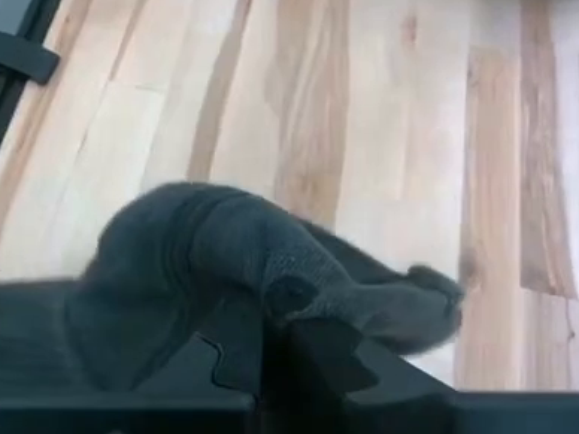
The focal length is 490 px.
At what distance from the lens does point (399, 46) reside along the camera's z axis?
0.396 metres

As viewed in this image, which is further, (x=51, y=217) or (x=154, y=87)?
(x=154, y=87)

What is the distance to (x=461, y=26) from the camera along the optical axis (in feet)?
1.363

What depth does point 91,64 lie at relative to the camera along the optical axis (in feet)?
1.094

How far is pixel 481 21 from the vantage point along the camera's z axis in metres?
0.421

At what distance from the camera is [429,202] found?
35.7 cm

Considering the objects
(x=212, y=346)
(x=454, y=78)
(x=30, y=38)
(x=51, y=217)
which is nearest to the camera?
(x=212, y=346)

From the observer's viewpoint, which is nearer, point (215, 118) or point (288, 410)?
point (288, 410)

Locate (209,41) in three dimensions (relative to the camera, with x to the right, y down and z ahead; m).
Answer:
(-0.061, -0.134, 0.361)

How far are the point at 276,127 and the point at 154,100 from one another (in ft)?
0.295

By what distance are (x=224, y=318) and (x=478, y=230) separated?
31.1 cm

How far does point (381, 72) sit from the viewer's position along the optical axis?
38.4 centimetres

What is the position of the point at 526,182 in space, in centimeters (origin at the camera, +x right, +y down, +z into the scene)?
(16.9, -2.5, 37.9)

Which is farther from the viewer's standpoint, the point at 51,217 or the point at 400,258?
the point at 400,258

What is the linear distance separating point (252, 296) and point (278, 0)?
1.141 ft

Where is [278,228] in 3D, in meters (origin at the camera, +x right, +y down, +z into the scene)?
(-0.003, 0.003, 0.113)

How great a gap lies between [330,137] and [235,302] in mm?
280

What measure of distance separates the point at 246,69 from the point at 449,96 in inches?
6.19

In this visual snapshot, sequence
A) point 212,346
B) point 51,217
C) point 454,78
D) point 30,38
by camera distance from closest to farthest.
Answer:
1. point 212,346
2. point 51,217
3. point 30,38
4. point 454,78

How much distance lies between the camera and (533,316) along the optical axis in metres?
0.346

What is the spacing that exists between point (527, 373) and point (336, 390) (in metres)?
0.315

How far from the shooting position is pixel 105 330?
0.134 meters

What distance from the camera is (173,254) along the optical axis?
0.126 m
